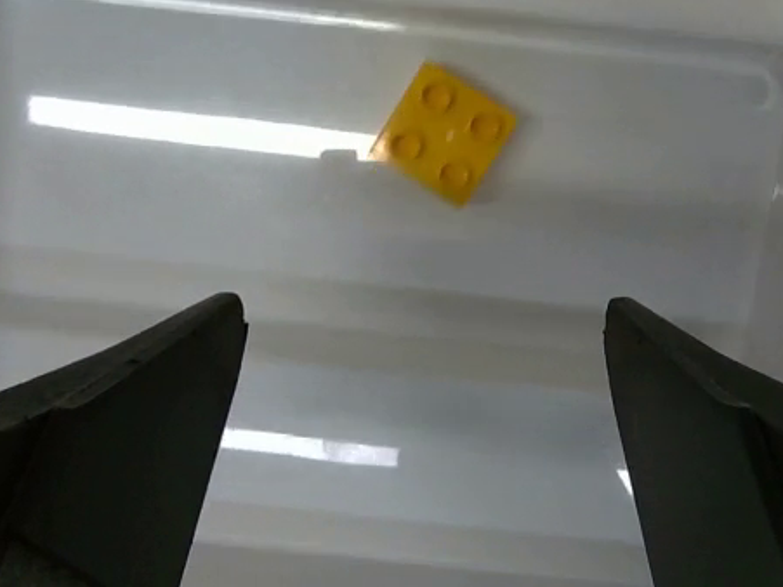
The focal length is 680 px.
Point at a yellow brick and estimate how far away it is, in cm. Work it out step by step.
Pixel: (445, 132)
Edges: (398, 106), (490, 162)
Size in pixels = √((490 − 398)² + (162 − 106)²) = 108 px
Physical size ≈ 3.0 cm
Distance = focal length × physical size / size in pixels = 680 × 3.0 / 108 = 18.9 cm
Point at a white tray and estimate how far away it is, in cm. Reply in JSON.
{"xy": [672, 176], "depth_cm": 21.3}
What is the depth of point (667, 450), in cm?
10.7
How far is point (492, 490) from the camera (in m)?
0.23
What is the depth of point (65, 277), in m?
0.21
